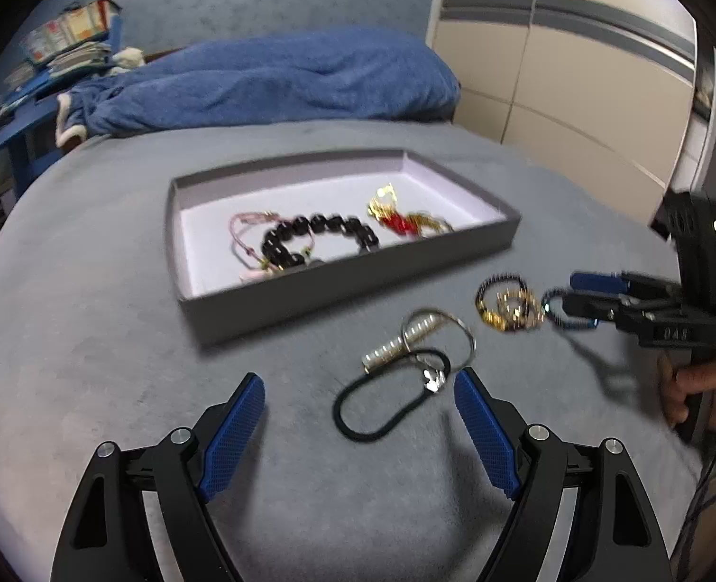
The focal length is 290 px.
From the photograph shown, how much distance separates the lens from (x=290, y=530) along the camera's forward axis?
8.2cm

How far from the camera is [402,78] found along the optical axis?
778 mm

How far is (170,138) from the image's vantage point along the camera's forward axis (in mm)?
531

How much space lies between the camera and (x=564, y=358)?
0.531 ft

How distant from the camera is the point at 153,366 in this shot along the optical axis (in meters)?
0.127

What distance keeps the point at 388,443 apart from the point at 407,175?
33.9 cm

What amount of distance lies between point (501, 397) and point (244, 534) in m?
0.142

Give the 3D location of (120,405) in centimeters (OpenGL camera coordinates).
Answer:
(-12.4, -5.8, -10.5)

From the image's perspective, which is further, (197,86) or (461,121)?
(461,121)

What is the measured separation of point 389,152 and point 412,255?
8.86 inches

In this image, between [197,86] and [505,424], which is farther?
[197,86]

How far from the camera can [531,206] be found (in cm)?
39.0

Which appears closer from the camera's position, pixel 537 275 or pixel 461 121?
pixel 537 275

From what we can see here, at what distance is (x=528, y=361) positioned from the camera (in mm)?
159

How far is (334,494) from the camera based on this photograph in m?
0.097

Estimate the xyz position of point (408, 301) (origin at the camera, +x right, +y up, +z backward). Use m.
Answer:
(0.032, -0.007, -0.188)

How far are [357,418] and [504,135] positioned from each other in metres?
1.660

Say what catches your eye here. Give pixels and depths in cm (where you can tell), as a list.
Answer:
- blue blanket (265, 90): 69.5 cm
- grey tray (341, 280): 16.3 cm
- black bead bracelet (312, 236)
- silver ring (436, 331)
- pink cord bracelet (240, 228)
